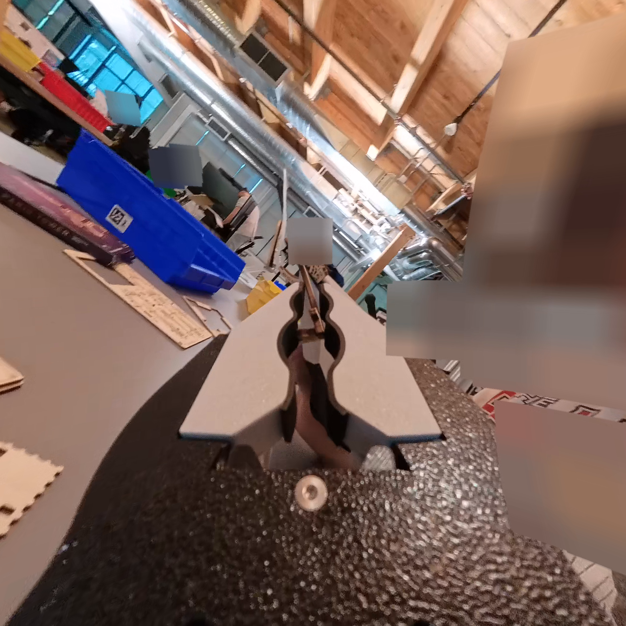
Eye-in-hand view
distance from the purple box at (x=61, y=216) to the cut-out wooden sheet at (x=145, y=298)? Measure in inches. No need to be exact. Around 5 inches, point to point.
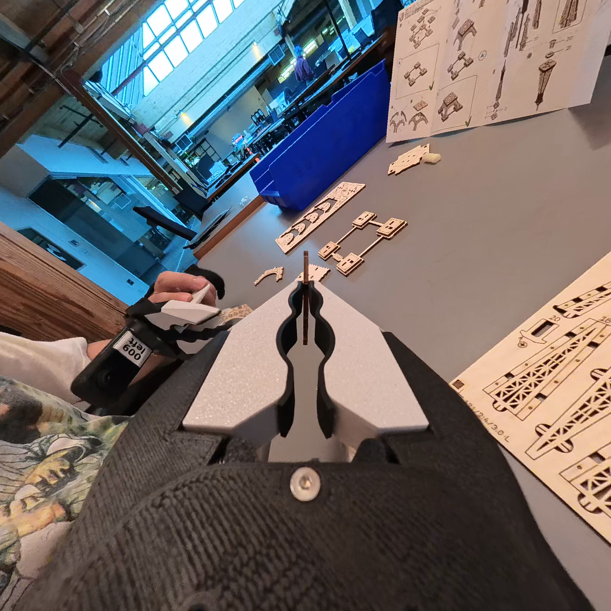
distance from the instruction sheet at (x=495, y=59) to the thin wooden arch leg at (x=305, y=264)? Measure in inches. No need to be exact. Around 13 inches, point to point.
